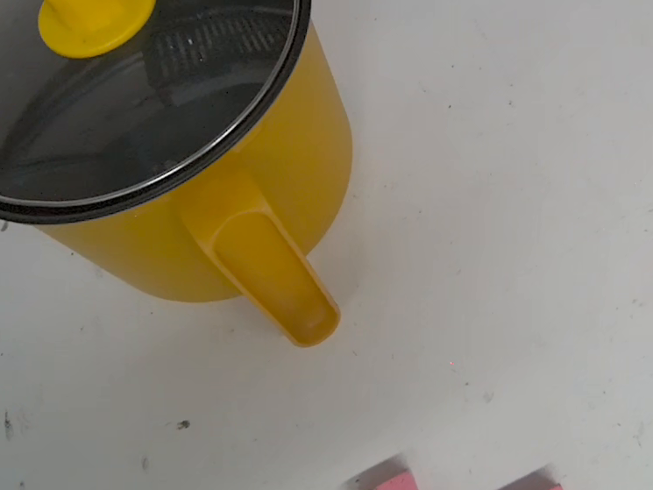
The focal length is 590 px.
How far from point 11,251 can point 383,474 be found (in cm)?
26.8

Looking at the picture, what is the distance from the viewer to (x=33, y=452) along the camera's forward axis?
0.352 metres

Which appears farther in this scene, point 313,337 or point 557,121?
point 557,121

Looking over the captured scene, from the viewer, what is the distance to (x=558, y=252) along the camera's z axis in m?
0.305

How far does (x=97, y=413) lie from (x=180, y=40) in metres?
0.194

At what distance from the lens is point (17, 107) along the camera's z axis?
27.4 centimetres

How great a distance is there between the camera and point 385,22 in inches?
16.06

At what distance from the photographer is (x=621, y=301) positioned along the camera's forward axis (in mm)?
284

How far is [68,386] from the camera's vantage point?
362 millimetres

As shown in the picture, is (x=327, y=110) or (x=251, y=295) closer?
(x=251, y=295)

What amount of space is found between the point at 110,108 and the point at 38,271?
18.0 cm

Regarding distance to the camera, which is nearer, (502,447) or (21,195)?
(21,195)

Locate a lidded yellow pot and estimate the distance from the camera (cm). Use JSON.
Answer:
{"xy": [183, 186], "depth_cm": 23.8}

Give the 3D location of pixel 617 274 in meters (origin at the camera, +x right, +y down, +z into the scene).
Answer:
(0.155, 0.015, 0.290)

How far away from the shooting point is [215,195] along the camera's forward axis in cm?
23.5

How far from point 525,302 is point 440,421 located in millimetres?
72

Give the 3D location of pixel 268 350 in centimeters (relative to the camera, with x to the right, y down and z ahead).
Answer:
(-2.7, 5.2, 33.4)

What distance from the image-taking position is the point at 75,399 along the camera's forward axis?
14.09 inches
